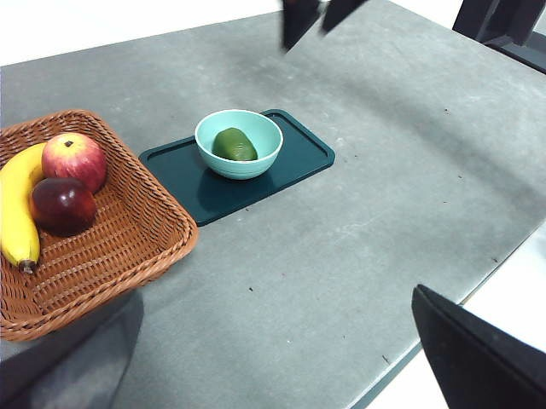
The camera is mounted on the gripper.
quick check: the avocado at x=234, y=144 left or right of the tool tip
Left.
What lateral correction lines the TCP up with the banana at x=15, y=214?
27.7 centimetres to the left.
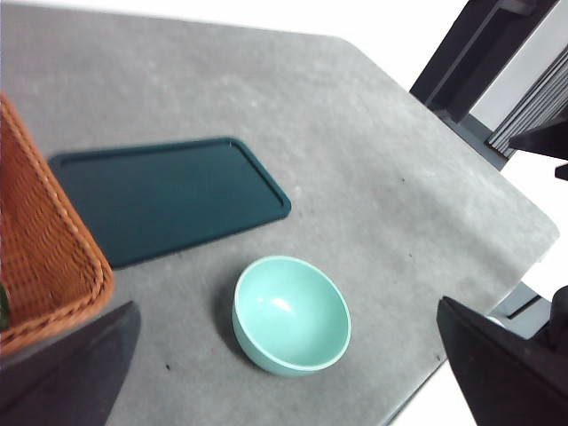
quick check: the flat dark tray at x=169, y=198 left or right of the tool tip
Left.
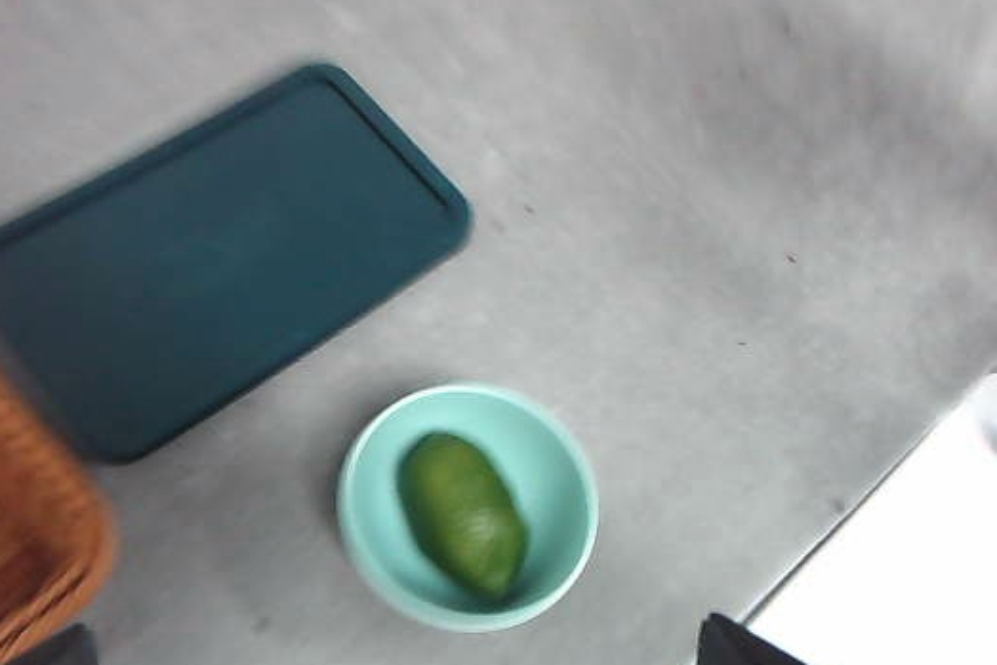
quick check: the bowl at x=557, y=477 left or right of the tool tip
Right.
